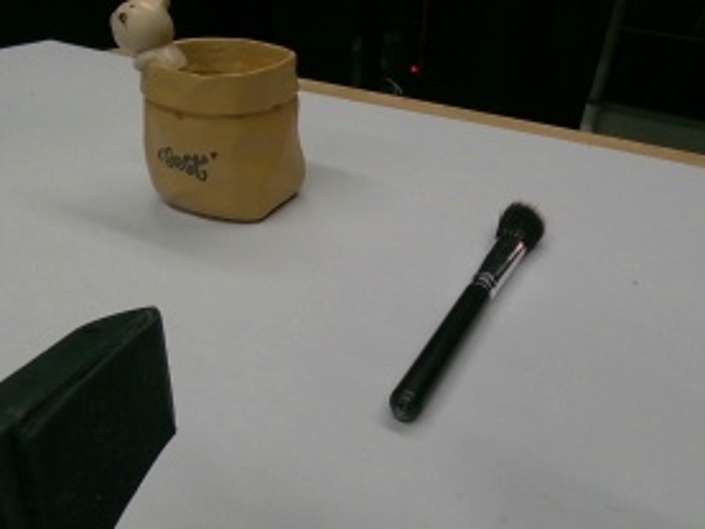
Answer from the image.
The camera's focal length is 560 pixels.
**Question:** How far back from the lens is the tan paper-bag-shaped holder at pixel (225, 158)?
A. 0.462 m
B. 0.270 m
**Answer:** B

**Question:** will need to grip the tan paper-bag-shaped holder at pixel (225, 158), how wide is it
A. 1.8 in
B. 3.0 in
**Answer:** B

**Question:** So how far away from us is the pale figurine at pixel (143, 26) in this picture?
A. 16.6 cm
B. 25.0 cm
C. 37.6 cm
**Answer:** B

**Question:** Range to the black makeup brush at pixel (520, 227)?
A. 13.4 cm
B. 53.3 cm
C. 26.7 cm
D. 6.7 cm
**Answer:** C

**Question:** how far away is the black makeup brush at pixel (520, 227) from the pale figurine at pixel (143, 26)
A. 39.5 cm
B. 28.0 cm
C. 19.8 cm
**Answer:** C

